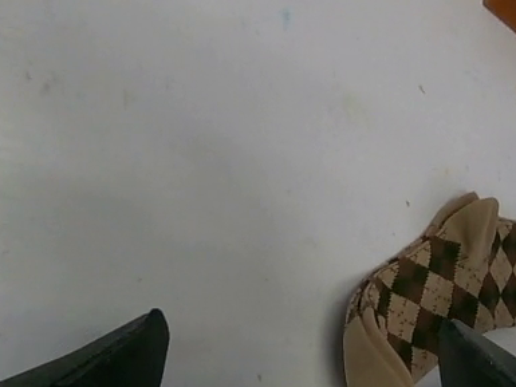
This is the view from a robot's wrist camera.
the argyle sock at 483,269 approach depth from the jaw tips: 0.144 m.
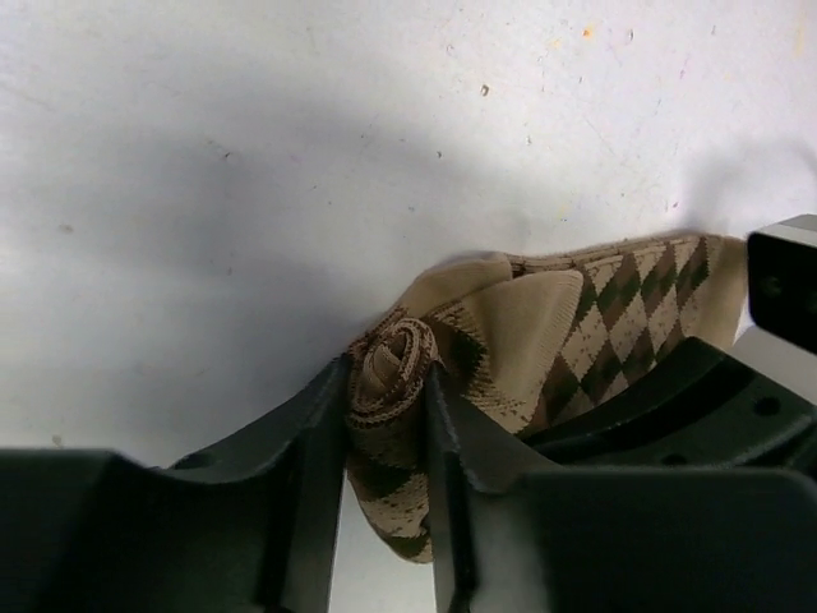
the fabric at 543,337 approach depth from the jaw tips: 0.019 m.
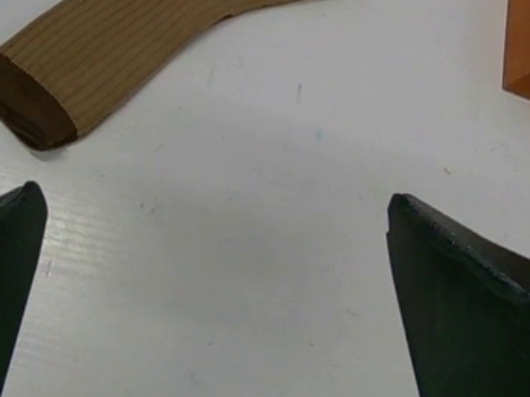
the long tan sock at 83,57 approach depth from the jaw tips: 0.196 m.
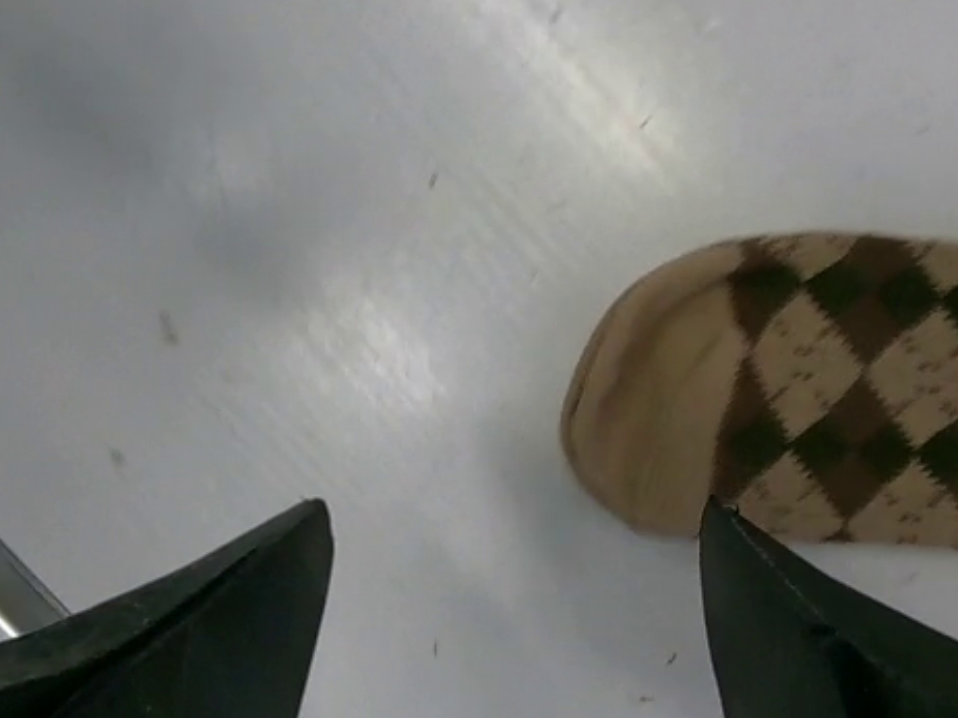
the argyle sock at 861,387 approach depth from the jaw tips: 0.056 m.
